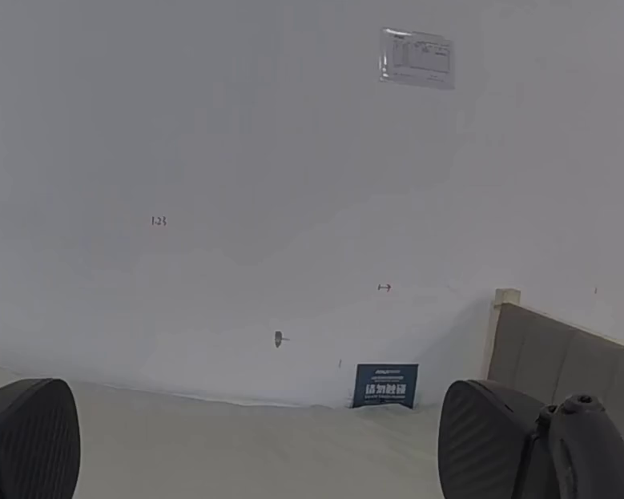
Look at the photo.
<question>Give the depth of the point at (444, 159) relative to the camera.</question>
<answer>approximately 1.222 m</answer>
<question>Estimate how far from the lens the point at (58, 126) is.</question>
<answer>approximately 1.076 m</answer>
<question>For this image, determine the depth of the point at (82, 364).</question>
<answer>approximately 1.134 m</answer>
